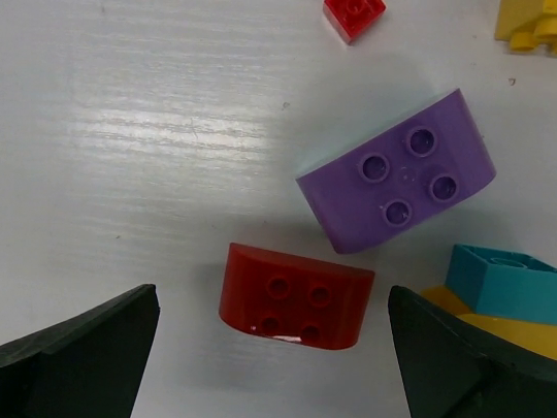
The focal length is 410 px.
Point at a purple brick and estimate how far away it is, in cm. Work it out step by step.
Pixel: (428, 164)
Endpoints: (320, 223), (479, 134)
Apparent span = √((479 − 320)² + (223 − 134)²) = 182 px
True span ≈ 5.9 cm
Distance from the camera = focal length × true span ÷ apparent span = 410 × 5.9 ÷ 182 = 13.3 cm
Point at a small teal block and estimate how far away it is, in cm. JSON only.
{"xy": [506, 284], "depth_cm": 14.2}
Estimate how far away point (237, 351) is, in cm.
18.5
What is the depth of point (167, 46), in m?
0.156
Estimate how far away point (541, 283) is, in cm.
14.1
